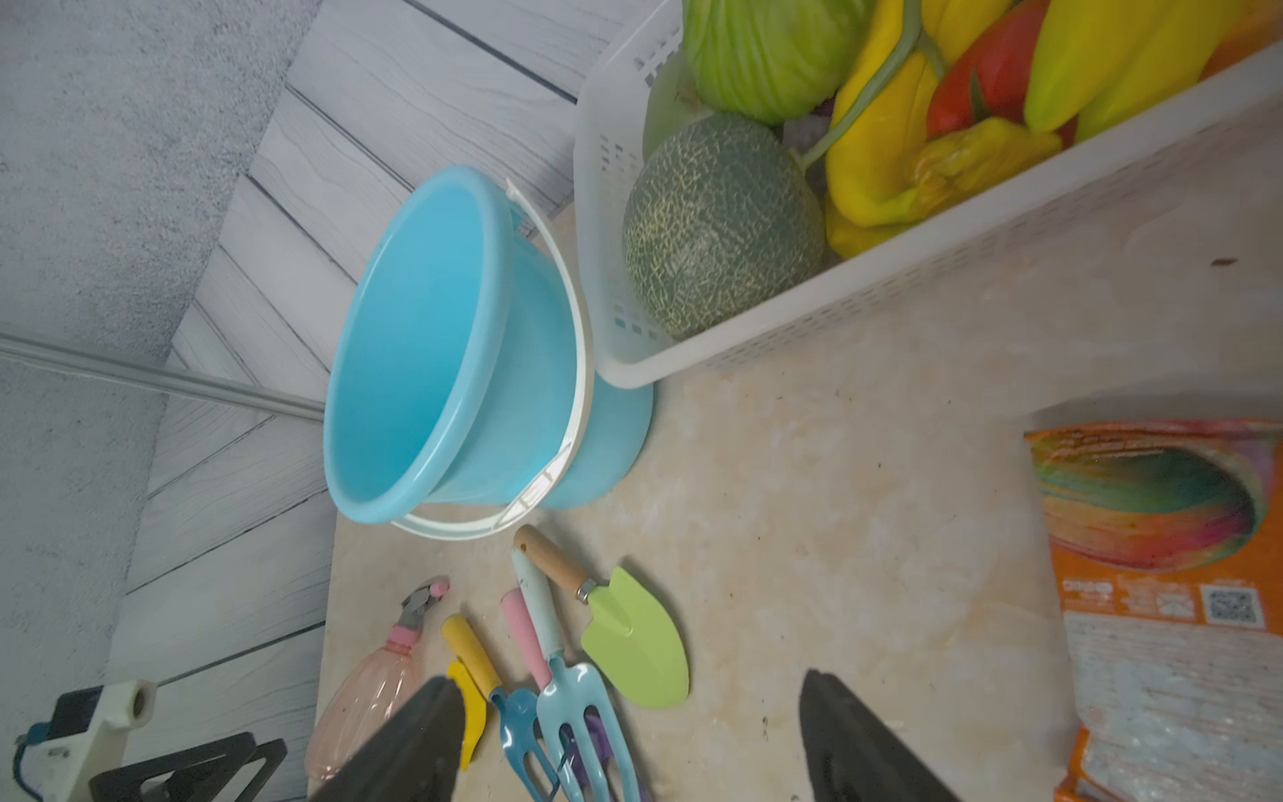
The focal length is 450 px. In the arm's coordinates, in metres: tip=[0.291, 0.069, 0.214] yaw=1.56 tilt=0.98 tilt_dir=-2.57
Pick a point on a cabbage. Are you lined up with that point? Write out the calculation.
Cabbage: at (768, 51)
Spot straight below the gripper: (872, 621)
Gap right in the image ≈ 0.017 m, ignoring height (the point only appears left of the landing spot because of the viewpoint)
Gap up in the image ≈ 0.239 m
Image right, in the arm's axes = (cos(yaw), sin(yaw)) = (cos(1.56), sin(1.56)) = (0.011, 1.000)
Image up, in the arm's axes = (-sin(yaw), cos(yaw)) = (-1.000, 0.011)
Move = gap right · image right + gap up · image up = 0.017 · (0.011, 1.000) + 0.239 · (-1.000, 0.011) = (-0.239, 0.020) m
New position = tip + move = (0.291, 0.069) + (-0.239, 0.020) = (0.052, 0.089) m
Distance to move = √((-0.239)² + 0.020²) = 0.240 m
Lined up (within 0.02 m)? 0.240 ≥ 0.02, so no
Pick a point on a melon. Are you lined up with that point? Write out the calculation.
Melon: at (724, 218)
Spot straight below the gripper: (872, 621)
Gap right in the image ≈ -0.016 m
Gap up in the image ≈ 0.177 m
Image right, in the arm's axes = (cos(yaw), sin(yaw)) = (cos(1.56), sin(1.56)) = (0.011, 1.000)
Image up, in the arm's axes = (-sin(yaw), cos(yaw)) = (-1.000, 0.011)
Move = gap right · image right + gap up · image up = -0.016 · (0.011, 1.000) + 0.177 · (-1.000, 0.011) = (-0.177, -0.014) m
New position = tip + move = (0.291, 0.069) + (-0.177, -0.014) = (0.114, 0.055) m
Distance to move = √((-0.177)² + (-0.014)²) = 0.178 m
Lined up (within 0.02 m)? 0.178 ≥ 0.02, so no
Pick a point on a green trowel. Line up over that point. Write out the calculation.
Green trowel: at (630, 639)
Spot straight below the gripper: (872, 621)
Gap right in the image ≈ -0.169 m
Gap up in the image ≈ -0.021 m
Image right, in the arm's axes = (cos(yaw), sin(yaw)) = (cos(1.56), sin(1.56)) = (0.011, 1.000)
Image up, in the arm's axes = (-sin(yaw), cos(yaw)) = (-1.000, 0.011)
Move = gap right · image right + gap up · image up = -0.169 · (0.011, 1.000) + (-0.021) · (-1.000, 0.011) = (0.019, -0.169) m
New position = tip + move = (0.291, 0.069) + (0.019, -0.169) = (0.310, -0.100) m
Distance to move = √(0.019² + (-0.169)²) = 0.170 m
Lined up already (within 0.02 m)? 0.170 ≥ 0.02, so no
